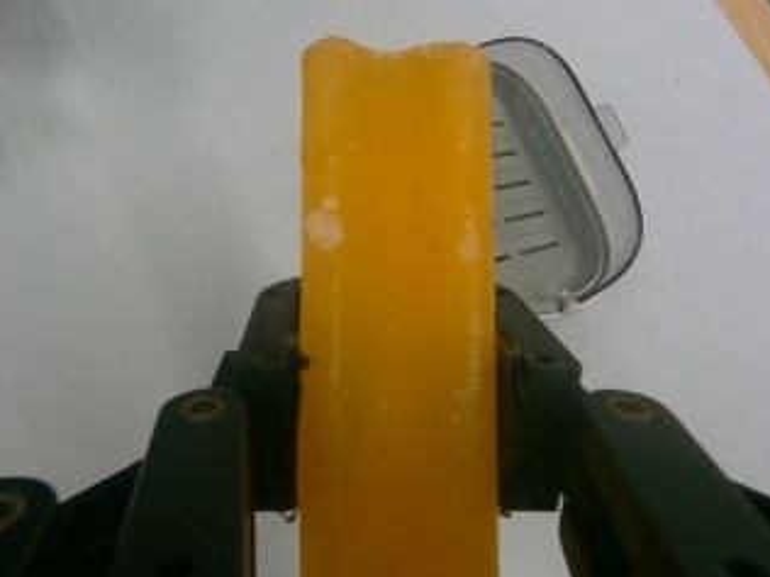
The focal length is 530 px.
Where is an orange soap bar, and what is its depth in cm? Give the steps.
Location: (398, 342)
Edge pixels: (300, 311), (493, 311)
Span in pixels = 493 − 300 = 193 px
Real span ≈ 3.0 cm
Depth = focal length × real span / span in pixels = 530 × 3.0 / 193 = 8.2 cm
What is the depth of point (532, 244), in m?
0.236
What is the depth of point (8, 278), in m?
0.250
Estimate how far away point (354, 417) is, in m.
0.081
